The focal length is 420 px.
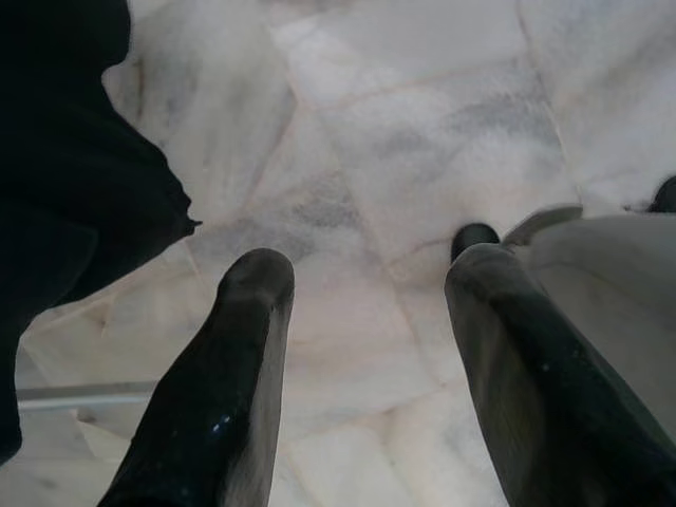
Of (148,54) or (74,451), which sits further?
(74,451)

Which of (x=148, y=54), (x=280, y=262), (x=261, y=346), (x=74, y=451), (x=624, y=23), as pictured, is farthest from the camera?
(x=74, y=451)

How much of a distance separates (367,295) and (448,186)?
0.188m

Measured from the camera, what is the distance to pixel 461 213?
22.60 inches

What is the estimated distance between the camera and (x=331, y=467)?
0.671 metres

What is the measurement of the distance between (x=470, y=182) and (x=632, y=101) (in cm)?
22.0

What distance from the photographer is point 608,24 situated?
1.713 feet

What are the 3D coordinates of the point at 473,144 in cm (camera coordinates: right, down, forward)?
(17.5, -14.8, 55.9)

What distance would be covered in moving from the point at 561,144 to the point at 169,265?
58.2 centimetres

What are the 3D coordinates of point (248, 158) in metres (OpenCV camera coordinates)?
(-0.131, -0.139, 0.606)

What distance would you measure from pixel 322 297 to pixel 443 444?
296 millimetres

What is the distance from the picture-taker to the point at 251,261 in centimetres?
9.3

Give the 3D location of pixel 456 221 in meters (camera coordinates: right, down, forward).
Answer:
(0.157, -0.047, 0.576)

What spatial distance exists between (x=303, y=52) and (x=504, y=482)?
1.946 feet

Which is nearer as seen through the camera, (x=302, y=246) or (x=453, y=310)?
(x=453, y=310)

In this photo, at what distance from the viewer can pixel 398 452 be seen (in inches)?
26.15

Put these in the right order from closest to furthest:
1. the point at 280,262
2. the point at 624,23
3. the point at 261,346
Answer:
the point at 261,346 < the point at 280,262 < the point at 624,23

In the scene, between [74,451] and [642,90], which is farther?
[74,451]

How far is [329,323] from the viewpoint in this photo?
0.627 meters

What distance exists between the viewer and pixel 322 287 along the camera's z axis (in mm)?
619

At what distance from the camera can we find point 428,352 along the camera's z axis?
2.021 feet

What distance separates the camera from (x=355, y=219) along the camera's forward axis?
23.47 inches

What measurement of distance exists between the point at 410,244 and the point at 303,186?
17.0cm
